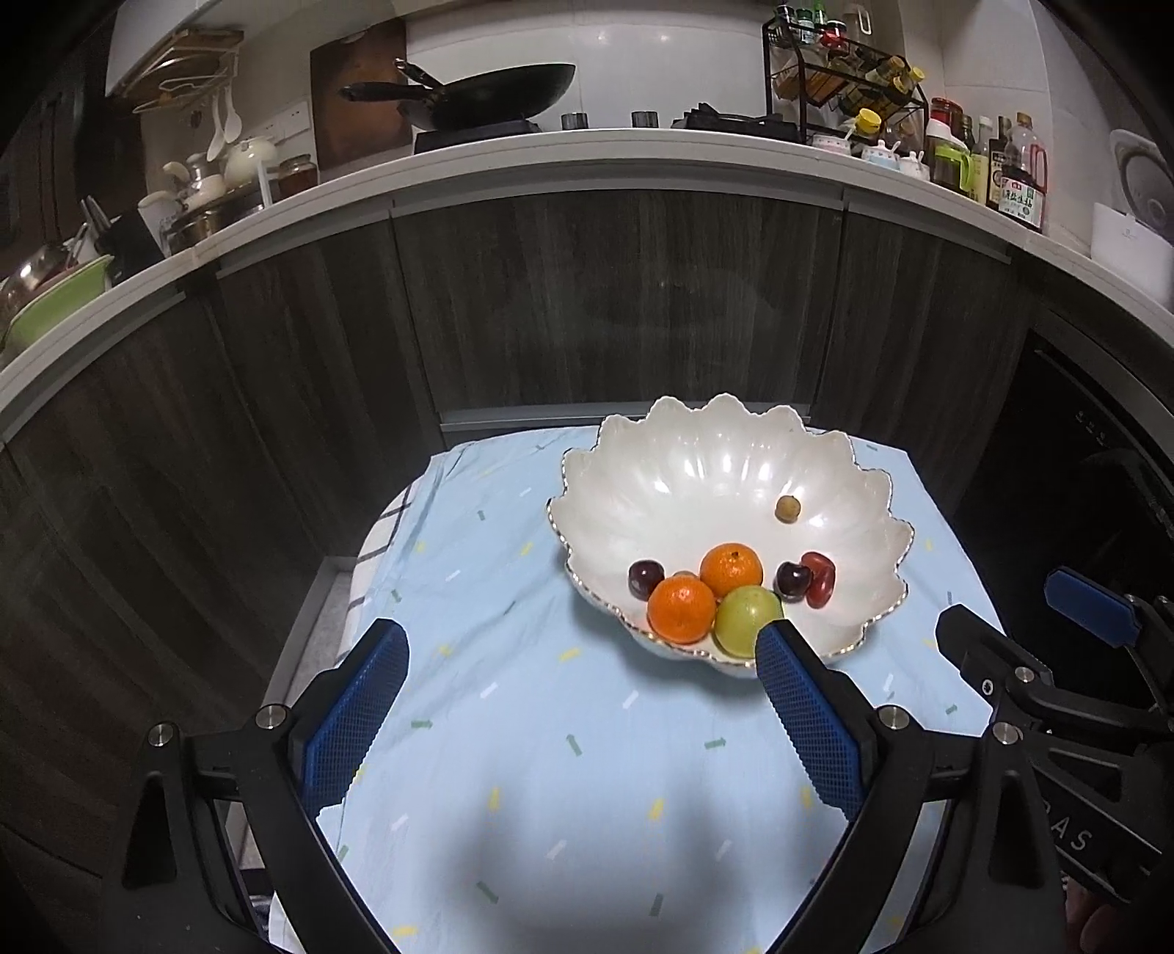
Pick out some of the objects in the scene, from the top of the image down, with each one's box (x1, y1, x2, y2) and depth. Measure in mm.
- white scalloped bowl: [547, 394, 914, 677]; 418 mm
- green apple: [714, 586, 784, 658]; 267 mm

